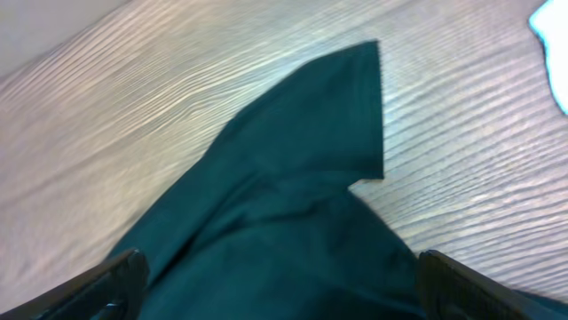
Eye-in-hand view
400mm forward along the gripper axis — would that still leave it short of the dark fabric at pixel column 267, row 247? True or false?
False

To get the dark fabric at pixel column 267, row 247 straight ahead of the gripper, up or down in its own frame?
Down

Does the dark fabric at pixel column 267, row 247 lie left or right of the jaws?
Left

